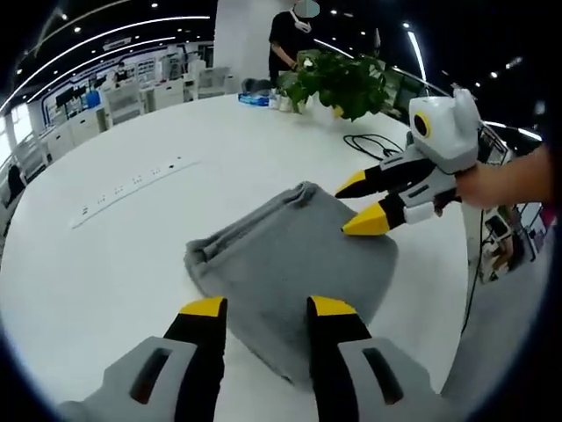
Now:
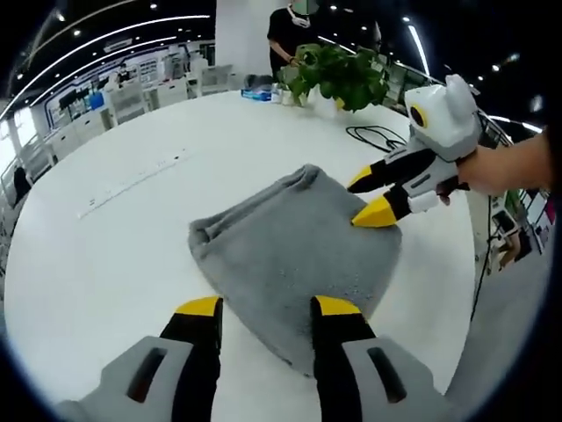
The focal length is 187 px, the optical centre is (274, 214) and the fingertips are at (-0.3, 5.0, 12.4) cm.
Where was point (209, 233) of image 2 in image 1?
[207, 253]
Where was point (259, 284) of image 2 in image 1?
[257, 301]
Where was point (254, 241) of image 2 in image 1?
[252, 259]
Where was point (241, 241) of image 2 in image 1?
[239, 260]
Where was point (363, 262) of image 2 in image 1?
[359, 273]
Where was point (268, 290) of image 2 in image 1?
[266, 307]
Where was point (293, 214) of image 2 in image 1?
[292, 230]
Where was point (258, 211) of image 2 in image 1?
[257, 229]
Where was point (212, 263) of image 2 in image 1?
[210, 282]
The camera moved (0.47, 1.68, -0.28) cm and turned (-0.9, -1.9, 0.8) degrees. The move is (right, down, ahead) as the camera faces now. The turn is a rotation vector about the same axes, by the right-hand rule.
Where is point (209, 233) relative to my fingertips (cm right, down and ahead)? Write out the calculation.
In image 1: (207, 253)
Lens distortion: too large to triangulate
Estimated depth ≈ 17.2 cm
Right of the camera ≈ -6.3 cm
Down from the camera ≈ 1.8 cm
From the fingertips = (right, down, depth) - fingertips = (-6.3, 1.8, 17.2) - (-0.3, 5.0, 12.4) = (-6.0, -3.2, 4.8) cm
Is that point where the fingertips would close? no
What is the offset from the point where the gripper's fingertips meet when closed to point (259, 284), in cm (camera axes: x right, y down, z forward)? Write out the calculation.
In image 1: (257, 301)
Lens distortion: too large to triangulate
Estimated depth ≈ 14.3 cm
Right of the camera ≈ -1.2 cm
Down from the camera ≈ 5.6 cm
From the fingertips = (right, down, depth) - fingertips = (-1.2, 5.6, 14.3) - (-0.3, 5.0, 12.4) = (-0.9, 0.6, 1.9) cm
Is that point where the fingertips would close? no
